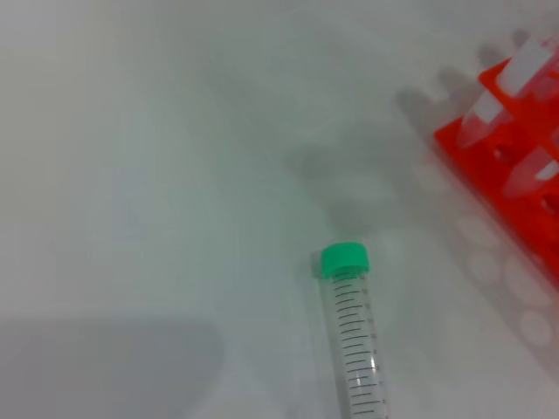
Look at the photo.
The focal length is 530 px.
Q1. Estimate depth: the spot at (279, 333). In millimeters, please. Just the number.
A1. 230

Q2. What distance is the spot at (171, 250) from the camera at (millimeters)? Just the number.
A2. 237

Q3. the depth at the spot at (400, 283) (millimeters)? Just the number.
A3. 254

